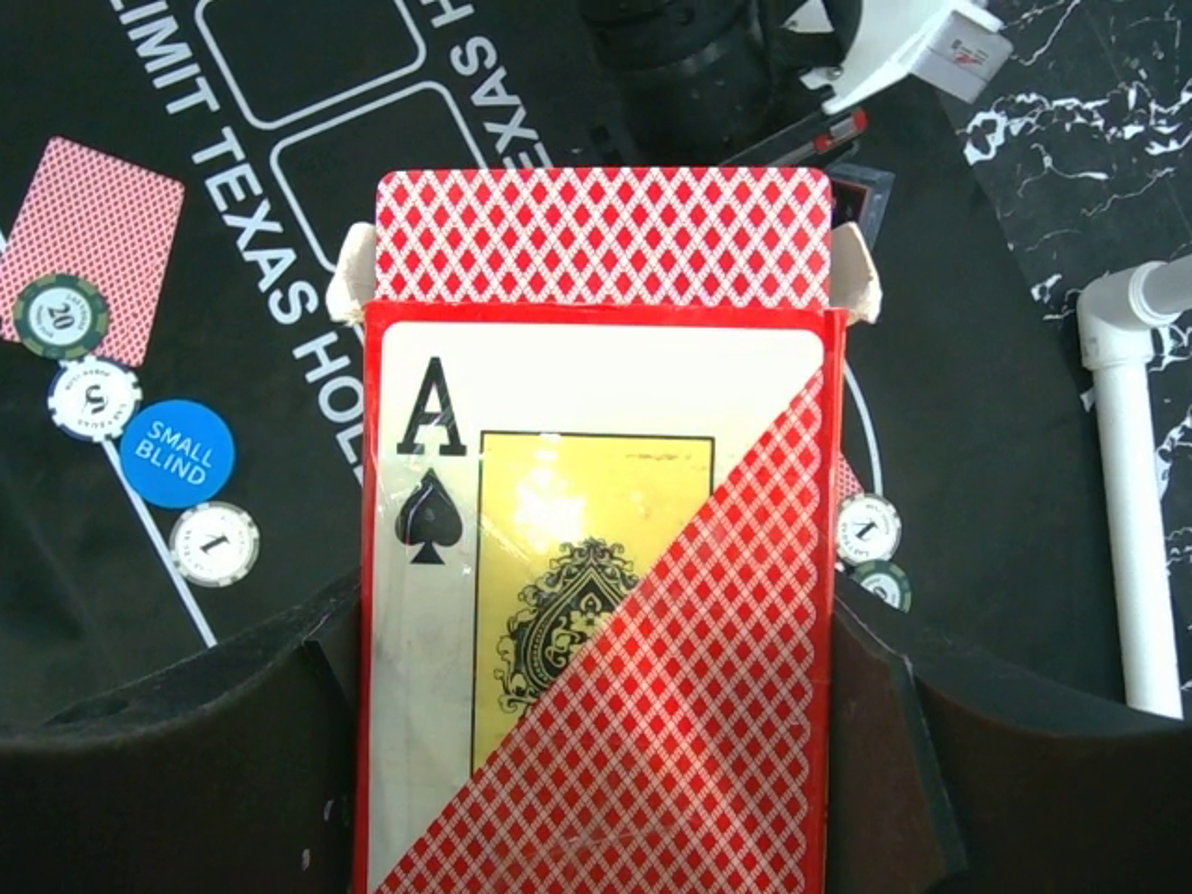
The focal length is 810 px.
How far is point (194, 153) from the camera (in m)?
0.383
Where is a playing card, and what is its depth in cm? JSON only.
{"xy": [97, 215], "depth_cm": 37.5}
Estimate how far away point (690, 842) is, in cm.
10.6
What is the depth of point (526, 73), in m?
0.411
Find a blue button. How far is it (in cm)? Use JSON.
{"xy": [179, 455], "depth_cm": 37.4}
